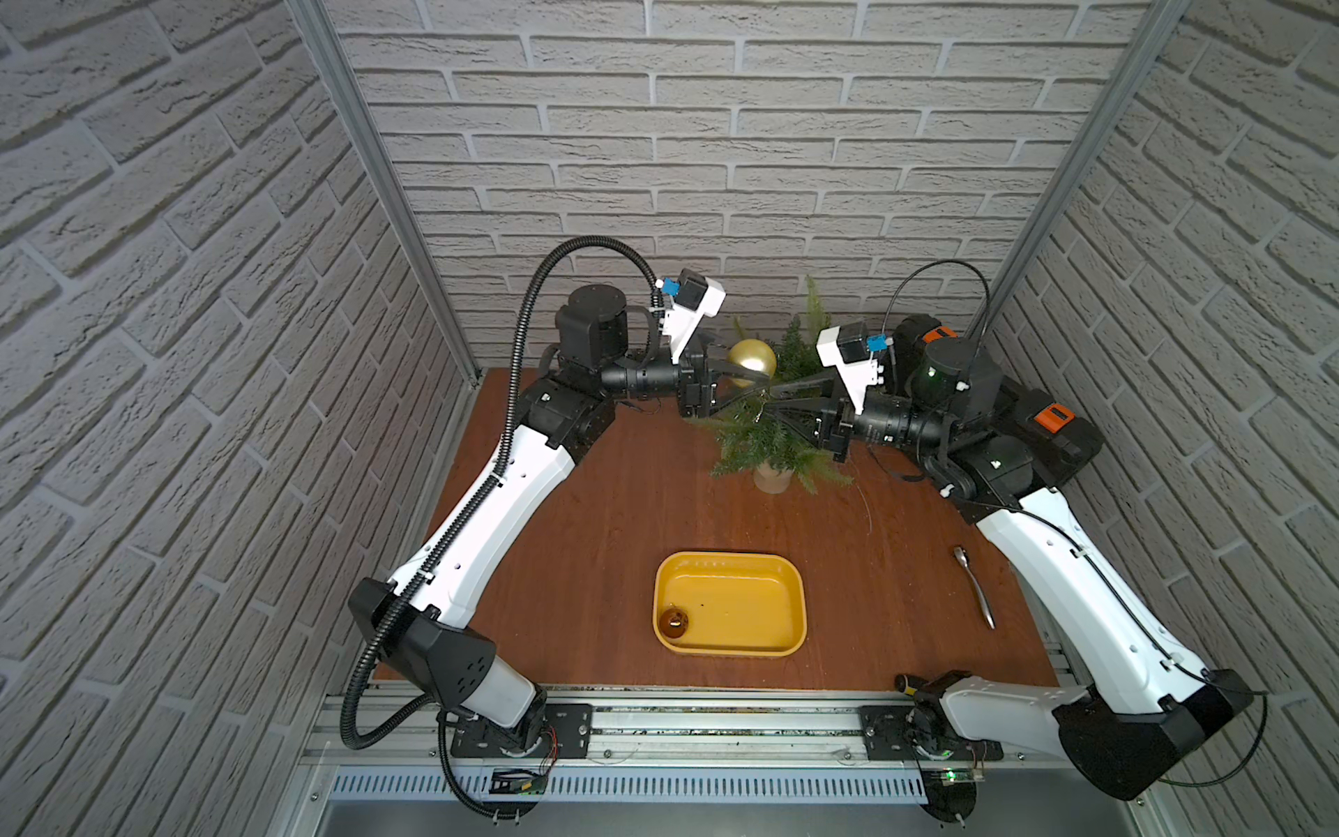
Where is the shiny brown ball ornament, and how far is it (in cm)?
(674, 622), 82.2 cm
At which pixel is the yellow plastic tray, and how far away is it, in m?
(735, 605), 0.878 m
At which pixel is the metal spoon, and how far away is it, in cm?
(990, 621), 85.3 cm
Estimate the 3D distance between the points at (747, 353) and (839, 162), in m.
0.529
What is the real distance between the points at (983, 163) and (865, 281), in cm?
28.2
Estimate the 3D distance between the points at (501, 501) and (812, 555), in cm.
64.9
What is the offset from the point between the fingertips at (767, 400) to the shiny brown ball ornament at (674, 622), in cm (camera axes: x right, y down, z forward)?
-11.7, 35.1, 22.2
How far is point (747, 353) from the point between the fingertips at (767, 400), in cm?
6.3
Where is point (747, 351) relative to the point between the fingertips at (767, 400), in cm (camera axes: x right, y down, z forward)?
-2.7, -5.5, -2.4
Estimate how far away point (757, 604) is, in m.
0.879
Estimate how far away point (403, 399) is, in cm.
97.8
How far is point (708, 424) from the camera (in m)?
0.881
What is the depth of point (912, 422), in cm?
52.8
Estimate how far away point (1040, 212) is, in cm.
93.1
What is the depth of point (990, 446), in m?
0.488
